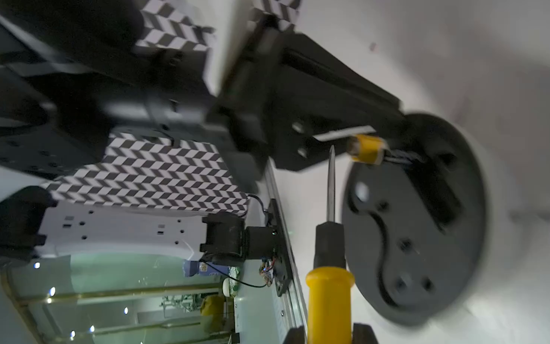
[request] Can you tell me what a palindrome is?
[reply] A palindrome is a word or phrase that reads the same forwards and backwards, such as 'level'.
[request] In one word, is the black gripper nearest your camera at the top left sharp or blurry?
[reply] Blurry
[request] Camera distance of the spot at (79, 239)? In mm, please.
[reply] 371mm
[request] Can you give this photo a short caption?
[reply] Robot arms with a yellow-handled tool
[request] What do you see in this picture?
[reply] A thin pointed tool with a yellow and black handle is in front of a black robot gripper, with a white robot arm and a black-and-white patterned surface also in view.
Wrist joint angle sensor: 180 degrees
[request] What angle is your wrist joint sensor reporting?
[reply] 180 degrees
